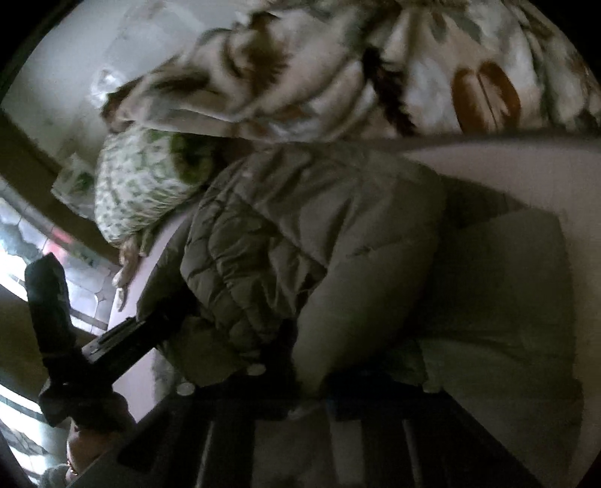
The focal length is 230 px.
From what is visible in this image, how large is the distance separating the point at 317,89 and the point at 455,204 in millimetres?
214

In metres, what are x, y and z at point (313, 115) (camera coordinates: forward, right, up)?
(0.263, 0.011, 0.195)

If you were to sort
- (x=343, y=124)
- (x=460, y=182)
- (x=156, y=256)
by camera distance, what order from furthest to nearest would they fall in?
1. (x=156, y=256)
2. (x=343, y=124)
3. (x=460, y=182)

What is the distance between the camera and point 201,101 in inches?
9.83

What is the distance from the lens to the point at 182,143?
310 mm

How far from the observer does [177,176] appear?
1.065ft

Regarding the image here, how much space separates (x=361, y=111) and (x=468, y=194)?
0.540 ft

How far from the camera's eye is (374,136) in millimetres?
267

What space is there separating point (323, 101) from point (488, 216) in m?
0.235

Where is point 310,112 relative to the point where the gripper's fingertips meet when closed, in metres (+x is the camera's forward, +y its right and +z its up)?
(0.132, 0.005, 0.236)

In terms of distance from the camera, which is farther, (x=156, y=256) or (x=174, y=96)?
(x=156, y=256)

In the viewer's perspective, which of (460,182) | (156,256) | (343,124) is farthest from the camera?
(156,256)

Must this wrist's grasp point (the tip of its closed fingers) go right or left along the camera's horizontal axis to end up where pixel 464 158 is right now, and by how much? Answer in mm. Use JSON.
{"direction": "right", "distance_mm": 189}

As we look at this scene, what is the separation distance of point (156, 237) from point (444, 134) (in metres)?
0.645

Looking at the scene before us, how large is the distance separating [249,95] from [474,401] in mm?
419

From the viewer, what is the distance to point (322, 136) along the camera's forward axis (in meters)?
0.283

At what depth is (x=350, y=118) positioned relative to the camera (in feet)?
0.832

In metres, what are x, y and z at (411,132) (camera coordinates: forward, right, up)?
(0.257, 0.147, 0.178)

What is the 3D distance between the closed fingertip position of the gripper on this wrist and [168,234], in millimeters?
490

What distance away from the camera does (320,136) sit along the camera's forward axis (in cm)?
28.5

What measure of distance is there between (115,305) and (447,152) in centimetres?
84.3

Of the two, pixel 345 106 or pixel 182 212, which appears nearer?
pixel 345 106

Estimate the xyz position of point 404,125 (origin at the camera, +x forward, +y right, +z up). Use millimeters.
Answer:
(252, 135, 186)

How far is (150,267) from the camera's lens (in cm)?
46.6

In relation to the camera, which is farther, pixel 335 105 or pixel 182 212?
pixel 182 212

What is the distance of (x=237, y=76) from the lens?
0.790 ft
